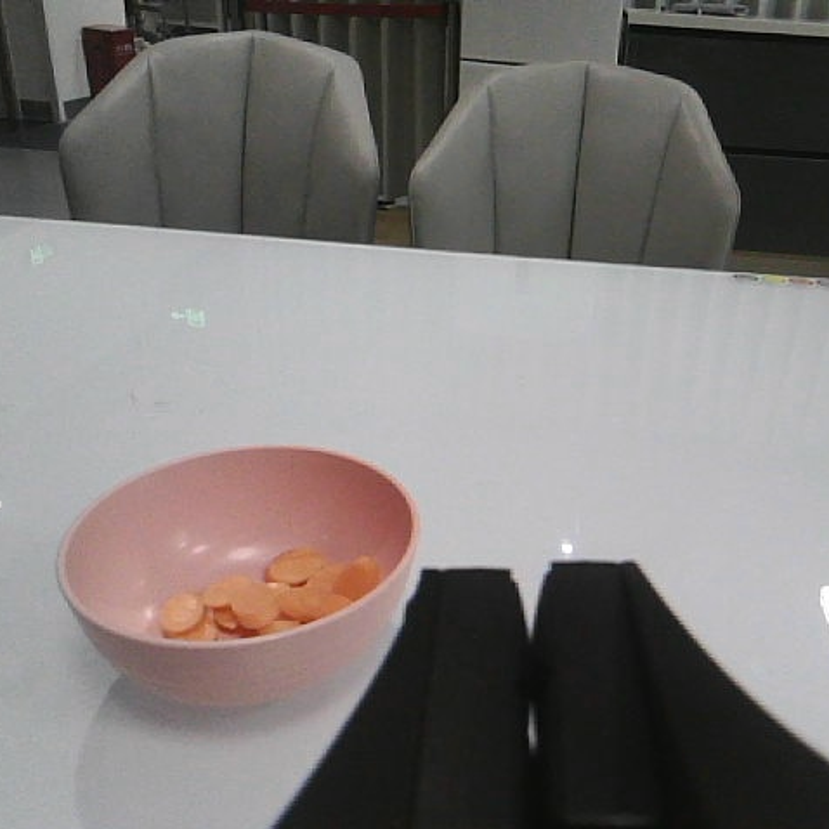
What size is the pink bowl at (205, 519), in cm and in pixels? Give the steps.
True size ≈ 12.1 cm
Opposite edges: (58, 576), (406, 576)
Size in the image = 406 − 58 = 348 px
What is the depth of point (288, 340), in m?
0.664
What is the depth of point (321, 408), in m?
0.565
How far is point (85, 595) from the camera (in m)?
0.315
